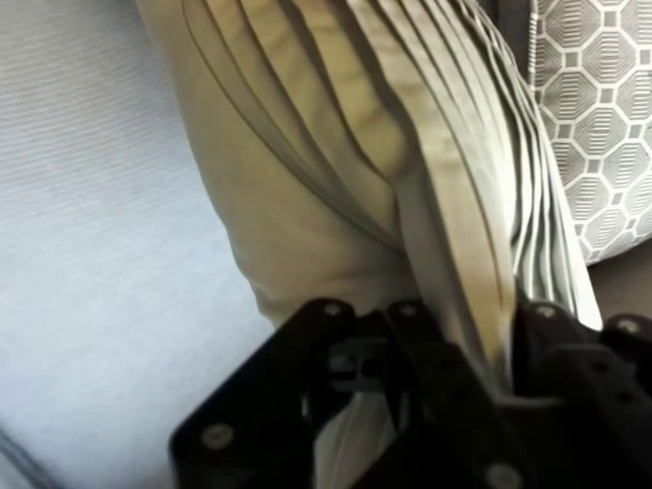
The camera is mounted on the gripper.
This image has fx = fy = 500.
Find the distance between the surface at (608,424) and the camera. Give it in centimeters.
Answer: 7.8 centimeters
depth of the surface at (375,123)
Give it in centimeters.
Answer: 15.1 centimeters
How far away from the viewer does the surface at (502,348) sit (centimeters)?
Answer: 12.7 centimeters
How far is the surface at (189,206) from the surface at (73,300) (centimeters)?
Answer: 12.0 centimeters
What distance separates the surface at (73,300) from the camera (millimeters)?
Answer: 431 millimeters
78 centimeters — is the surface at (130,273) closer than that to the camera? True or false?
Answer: True
